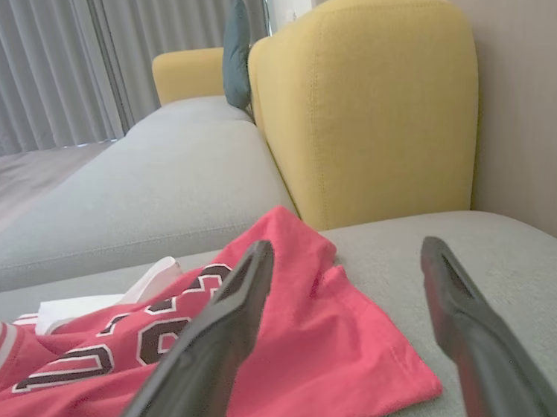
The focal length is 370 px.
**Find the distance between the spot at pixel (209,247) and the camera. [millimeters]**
651 mm

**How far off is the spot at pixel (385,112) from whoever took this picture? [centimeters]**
54.7 cm

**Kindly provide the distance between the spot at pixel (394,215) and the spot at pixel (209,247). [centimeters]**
32.1 cm

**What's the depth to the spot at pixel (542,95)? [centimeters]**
46.0 cm

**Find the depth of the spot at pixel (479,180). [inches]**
24.6 in

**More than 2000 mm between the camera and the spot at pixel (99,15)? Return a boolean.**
true

